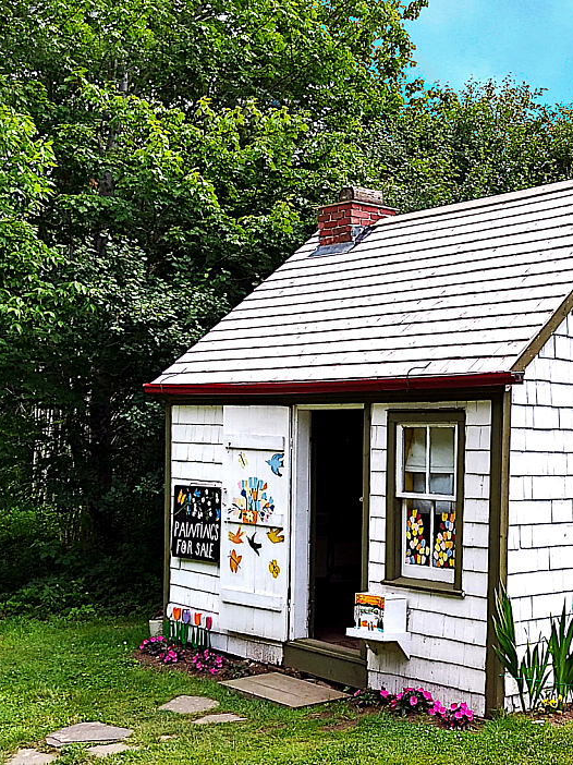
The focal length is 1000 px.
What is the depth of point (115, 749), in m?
6.883
